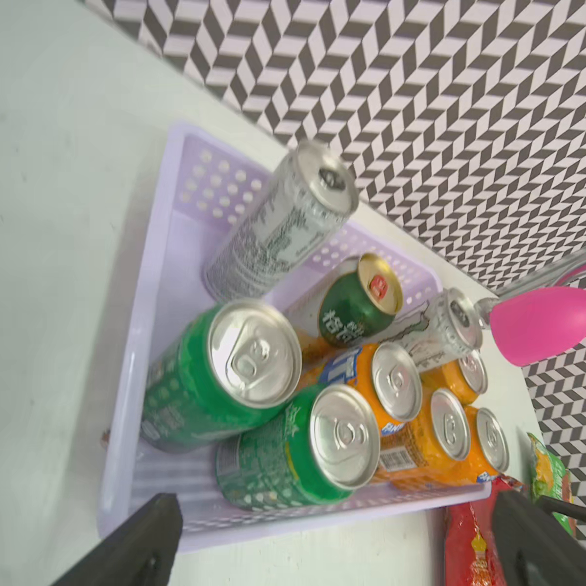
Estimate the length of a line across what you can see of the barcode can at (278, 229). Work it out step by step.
Real size ~ 5.0 cm
Opposite edges: (252, 207), (308, 254)
Size in pixels = sqrt((308 - 252)**2 + (254 - 207)**2) = 73 px
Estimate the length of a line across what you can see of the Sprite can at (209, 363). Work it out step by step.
Real size ~ 5.6 cm
Opposite edges: (194, 321), (236, 433)
Size in pixels = sqrt((236 - 194)**2 + (433 - 321)**2) = 120 px
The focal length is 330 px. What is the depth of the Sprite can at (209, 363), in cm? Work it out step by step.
Distance from the camera = focal length * real size / size in pixels = 330 * 5.6 / 120 = 15.4 cm
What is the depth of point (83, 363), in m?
0.21
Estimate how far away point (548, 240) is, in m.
0.73
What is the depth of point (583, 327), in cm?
37.8
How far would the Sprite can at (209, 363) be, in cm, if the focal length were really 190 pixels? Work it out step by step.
Distance from the camera = focal length * real size / size in pixels = 190 * 5.6 / 120 = 8.9 cm
